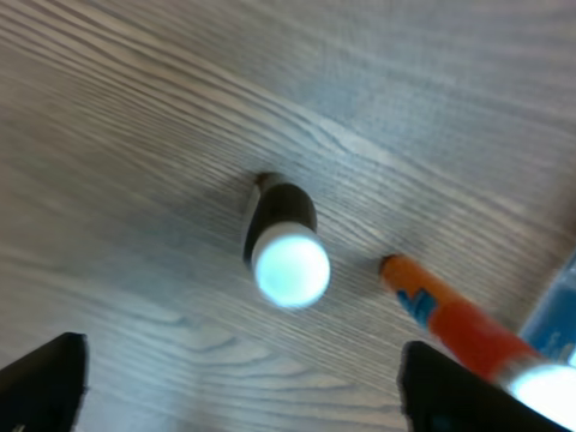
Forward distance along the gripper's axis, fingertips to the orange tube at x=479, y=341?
2.1 inches.
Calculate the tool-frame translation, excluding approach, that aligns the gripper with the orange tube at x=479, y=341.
4.0 inches right, 1.9 inches down.
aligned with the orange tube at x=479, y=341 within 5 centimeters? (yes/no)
No.
